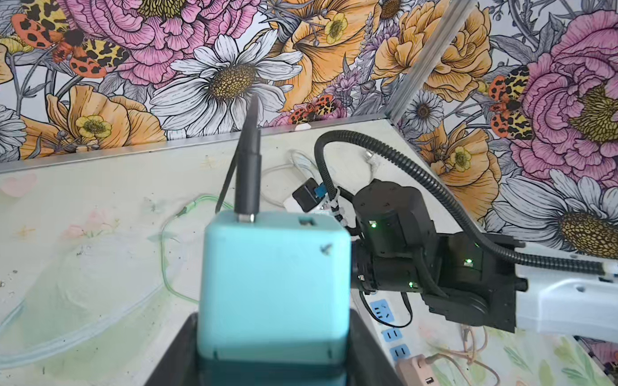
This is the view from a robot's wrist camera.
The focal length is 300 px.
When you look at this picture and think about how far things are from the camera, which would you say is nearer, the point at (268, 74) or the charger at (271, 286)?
Closer: the charger at (271, 286)
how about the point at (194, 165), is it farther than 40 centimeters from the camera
yes
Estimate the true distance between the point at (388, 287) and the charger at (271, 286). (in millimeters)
I'd say 331 millimeters.
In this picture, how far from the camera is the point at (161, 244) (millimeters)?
Estimated at 501 millimeters.
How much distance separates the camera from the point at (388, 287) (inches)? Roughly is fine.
Around 15 inches.
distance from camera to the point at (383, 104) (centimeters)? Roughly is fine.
That's 97 centimeters.
